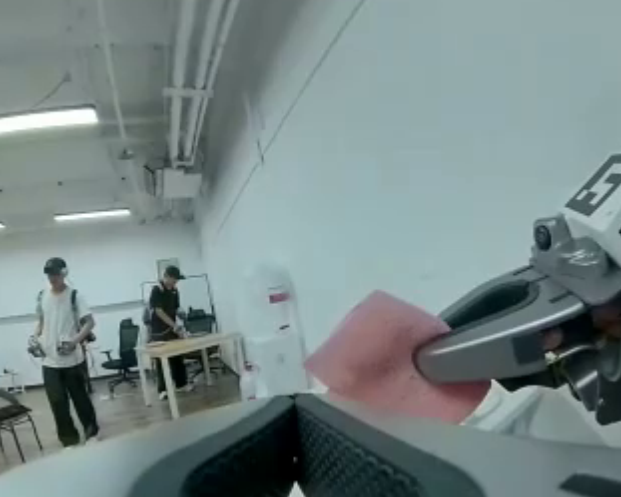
camera depth of the point at (496, 332) (m): 0.15
line length the point at (186, 302) to the point at (422, 220) (m): 4.85
depth of the point at (514, 406) (m): 0.57
depth of the point at (138, 98) (m): 2.98
farthest of the point at (422, 220) and the point at (250, 156): point at (250, 156)
the point at (186, 302) depth value (m): 5.00
depth of the point at (114, 374) (m): 4.82
the point at (138, 98) to the point at (496, 332) straight line (m): 3.94
